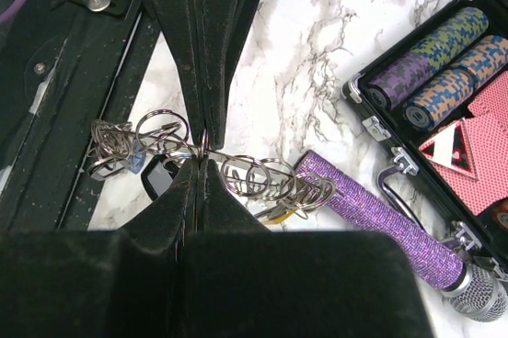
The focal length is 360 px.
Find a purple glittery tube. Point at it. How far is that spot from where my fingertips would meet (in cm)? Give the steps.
Where the fingertips would meet: pixel (201, 167), depth ≈ 14.9 cm
Purple glittery tube: pixel (437, 264), depth ≈ 34.4 cm
Ahead = object depth - fingertip depth = 34.4 - 14.9 = 19.5 cm
Right of the fingertips ≈ 22.0 cm
Down from the fingertips ≈ 12.1 cm
Total distance = sqrt(ahead^2 + right^2 + down^2) = sqrt(19.5^2 + 22.0^2 + 12.1^2) = 31.8 cm
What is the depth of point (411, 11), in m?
0.463
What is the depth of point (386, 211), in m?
0.356
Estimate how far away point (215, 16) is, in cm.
11.9
